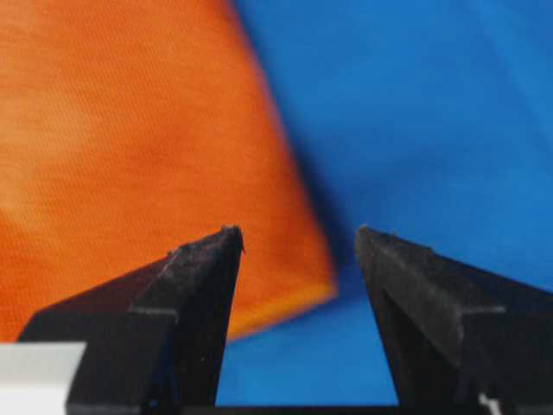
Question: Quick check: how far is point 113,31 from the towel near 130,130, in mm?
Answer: 49 mm

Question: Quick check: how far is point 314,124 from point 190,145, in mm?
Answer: 56 mm

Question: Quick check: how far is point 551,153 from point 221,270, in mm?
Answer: 172 mm

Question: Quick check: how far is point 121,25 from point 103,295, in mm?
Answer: 189 mm

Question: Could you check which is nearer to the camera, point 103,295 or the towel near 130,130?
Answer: point 103,295

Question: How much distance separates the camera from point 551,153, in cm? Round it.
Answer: 23 cm

